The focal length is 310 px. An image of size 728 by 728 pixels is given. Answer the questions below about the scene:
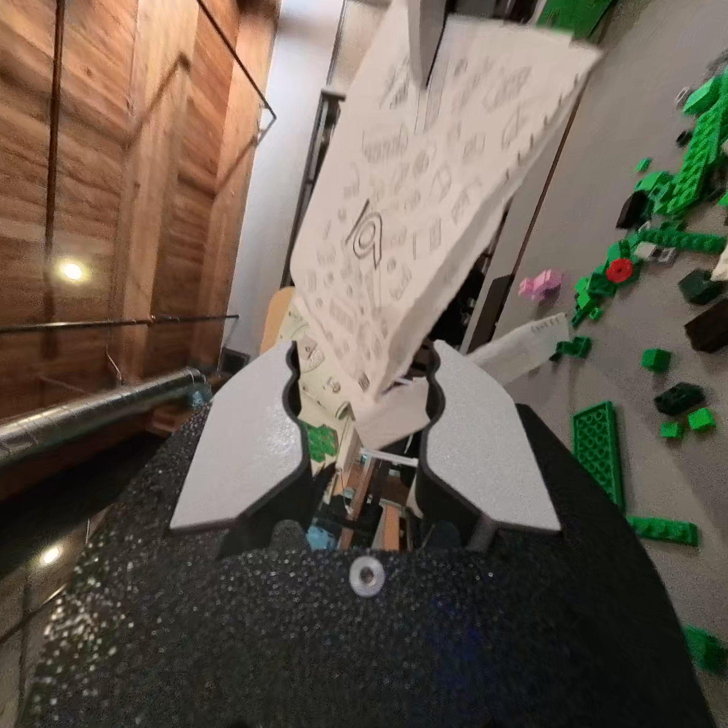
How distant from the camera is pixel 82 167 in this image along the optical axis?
230.7 centimetres

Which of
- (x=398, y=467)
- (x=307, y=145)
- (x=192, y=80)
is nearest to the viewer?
(x=398, y=467)

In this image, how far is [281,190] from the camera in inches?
148.62

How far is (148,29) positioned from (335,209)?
3.73 meters

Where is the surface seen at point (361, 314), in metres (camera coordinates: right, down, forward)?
(-0.002, -0.031, 0.191)

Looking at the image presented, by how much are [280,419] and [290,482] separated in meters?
0.02

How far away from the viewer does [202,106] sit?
3.23 m

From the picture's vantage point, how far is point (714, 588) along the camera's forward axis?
0.12 m

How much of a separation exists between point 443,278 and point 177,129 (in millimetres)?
3529

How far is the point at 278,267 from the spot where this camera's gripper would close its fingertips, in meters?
4.15

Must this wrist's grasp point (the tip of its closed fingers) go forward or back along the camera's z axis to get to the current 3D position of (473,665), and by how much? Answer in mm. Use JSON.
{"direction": "back", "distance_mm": 103}

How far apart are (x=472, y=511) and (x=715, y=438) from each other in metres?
0.15

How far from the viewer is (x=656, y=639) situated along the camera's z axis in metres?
0.05

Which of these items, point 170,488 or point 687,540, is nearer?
point 170,488

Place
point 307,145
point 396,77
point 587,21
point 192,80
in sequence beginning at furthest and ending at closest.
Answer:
point 307,145, point 192,80, point 587,21, point 396,77

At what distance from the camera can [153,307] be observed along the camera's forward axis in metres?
2.90

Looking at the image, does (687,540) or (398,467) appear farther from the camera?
(398,467)

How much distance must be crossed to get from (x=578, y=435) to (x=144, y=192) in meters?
3.54

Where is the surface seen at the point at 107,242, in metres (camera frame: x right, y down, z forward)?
(-2.227, -1.060, 2.656)

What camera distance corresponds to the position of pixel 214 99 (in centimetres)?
335.8

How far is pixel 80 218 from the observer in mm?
2390

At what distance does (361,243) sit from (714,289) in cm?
17.9

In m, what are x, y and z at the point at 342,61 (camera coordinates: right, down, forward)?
(-0.250, -3.464, 3.503)

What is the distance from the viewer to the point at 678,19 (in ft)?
0.80

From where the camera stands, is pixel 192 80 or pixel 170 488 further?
pixel 192 80

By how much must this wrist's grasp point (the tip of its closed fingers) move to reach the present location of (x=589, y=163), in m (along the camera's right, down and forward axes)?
(0.237, -0.202, 0.178)

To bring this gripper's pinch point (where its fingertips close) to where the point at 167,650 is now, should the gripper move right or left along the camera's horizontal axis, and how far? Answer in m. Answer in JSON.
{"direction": "left", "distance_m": 0.027}
